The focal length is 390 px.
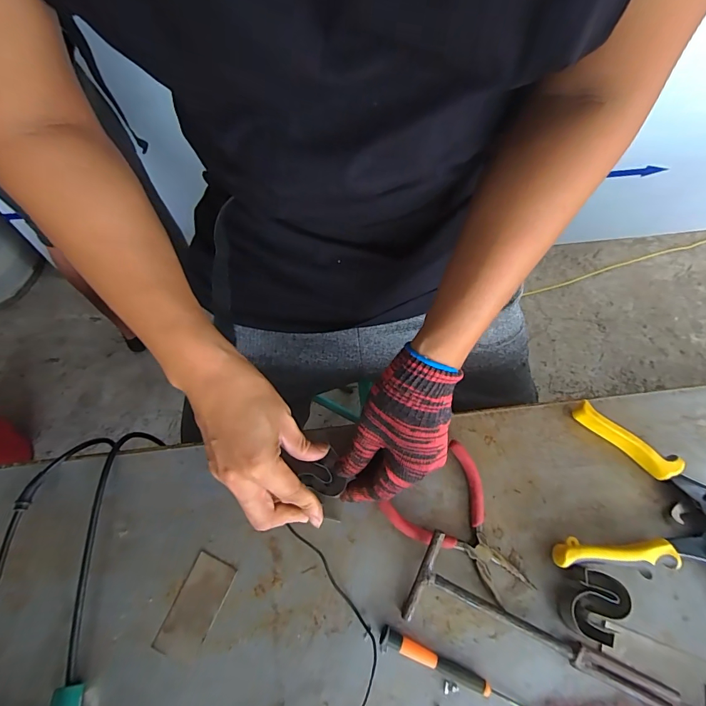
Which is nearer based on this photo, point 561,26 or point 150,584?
point 561,26

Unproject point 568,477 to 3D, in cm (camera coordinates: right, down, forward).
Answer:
(21.9, 12.7, 39.8)

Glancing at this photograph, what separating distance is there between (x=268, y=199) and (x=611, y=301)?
1.409 m

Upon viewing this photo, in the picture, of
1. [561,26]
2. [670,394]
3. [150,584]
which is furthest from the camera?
[670,394]

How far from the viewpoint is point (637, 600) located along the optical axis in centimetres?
34.7

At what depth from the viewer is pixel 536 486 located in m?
0.395

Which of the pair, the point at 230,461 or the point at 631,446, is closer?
the point at 230,461

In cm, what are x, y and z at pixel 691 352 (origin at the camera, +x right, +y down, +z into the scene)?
(111.0, -0.1, 128.3)

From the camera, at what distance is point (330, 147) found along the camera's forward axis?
267 mm

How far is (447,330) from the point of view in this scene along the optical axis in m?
0.313

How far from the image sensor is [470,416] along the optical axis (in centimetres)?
42.3

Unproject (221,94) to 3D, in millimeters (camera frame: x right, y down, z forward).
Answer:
(-82, -162, 246)

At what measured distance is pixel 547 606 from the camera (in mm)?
356

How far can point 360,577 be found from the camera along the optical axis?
362 mm

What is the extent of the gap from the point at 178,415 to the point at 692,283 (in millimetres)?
1799

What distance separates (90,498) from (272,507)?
197 mm

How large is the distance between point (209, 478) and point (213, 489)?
0.039ft

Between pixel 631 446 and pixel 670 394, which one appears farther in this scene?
pixel 670 394

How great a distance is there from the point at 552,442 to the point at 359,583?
9.52 inches

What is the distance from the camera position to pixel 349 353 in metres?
0.488

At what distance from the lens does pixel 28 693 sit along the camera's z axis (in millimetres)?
323

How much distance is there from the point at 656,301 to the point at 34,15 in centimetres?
168.4

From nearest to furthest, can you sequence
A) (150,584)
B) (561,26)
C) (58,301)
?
(561,26), (150,584), (58,301)
